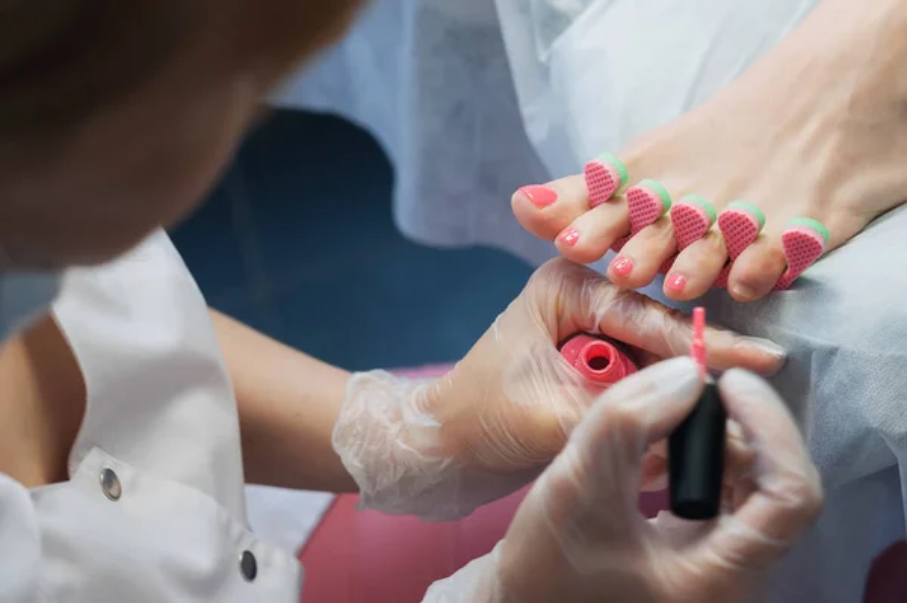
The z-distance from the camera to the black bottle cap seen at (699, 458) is 38.2 cm.
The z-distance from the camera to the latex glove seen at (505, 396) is 48.2 cm.
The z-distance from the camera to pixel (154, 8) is 29.7 cm.
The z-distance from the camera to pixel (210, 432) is 46.5 cm.
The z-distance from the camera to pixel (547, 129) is 55.6 cm.
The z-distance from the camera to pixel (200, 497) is 44.9 cm.
